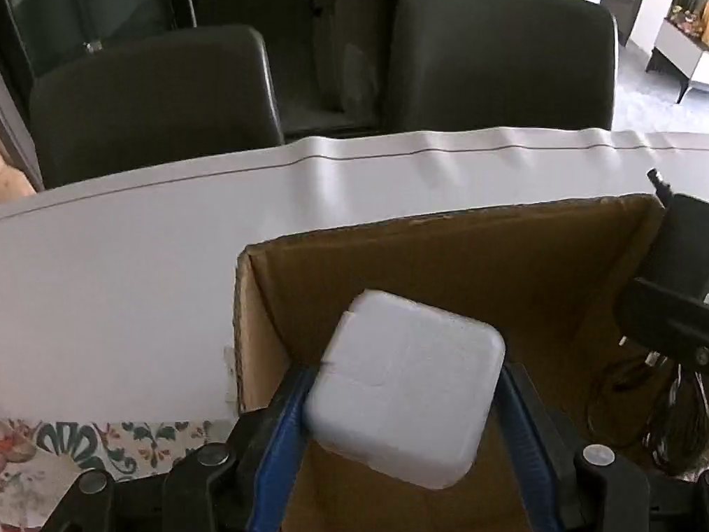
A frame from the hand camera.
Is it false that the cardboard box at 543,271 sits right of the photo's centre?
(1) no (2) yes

(1) no

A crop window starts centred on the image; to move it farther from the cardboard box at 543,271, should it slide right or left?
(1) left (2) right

(1) left

